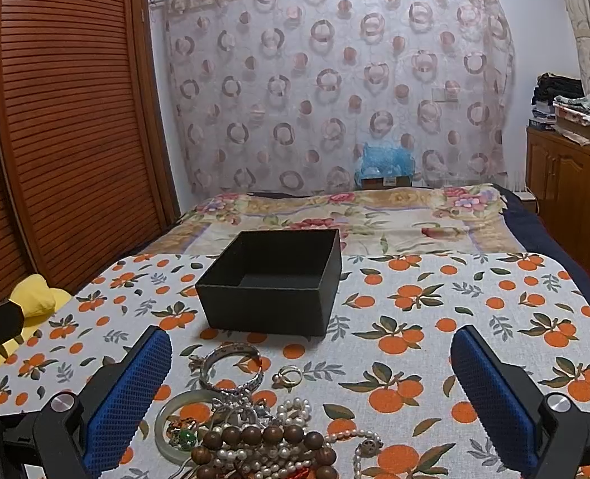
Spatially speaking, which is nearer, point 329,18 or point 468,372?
point 468,372

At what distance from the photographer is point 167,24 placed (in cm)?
199.0

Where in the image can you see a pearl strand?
(353, 467)

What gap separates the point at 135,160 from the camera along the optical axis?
1306mm

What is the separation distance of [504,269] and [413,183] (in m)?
1.83

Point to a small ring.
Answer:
(289, 377)

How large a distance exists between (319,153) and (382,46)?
81.9cm

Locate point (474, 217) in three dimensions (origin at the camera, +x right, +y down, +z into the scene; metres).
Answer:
(0.692, -0.085, 1.199)

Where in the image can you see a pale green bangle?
[187, 422]

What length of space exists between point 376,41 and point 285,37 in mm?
577

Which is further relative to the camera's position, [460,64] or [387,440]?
[460,64]

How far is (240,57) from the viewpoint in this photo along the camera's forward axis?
2.02m

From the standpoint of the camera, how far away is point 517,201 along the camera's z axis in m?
1.25

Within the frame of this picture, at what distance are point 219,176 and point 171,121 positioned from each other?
0.55m

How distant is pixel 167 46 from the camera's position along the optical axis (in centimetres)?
205.9

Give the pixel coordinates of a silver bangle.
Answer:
(231, 362)

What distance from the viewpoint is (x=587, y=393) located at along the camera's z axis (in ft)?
0.59

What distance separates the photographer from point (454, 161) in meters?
1.99

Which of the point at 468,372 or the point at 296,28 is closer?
the point at 468,372

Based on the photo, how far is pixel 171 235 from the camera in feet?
4.26

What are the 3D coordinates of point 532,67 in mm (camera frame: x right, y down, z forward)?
(1523, -1118, 1620)
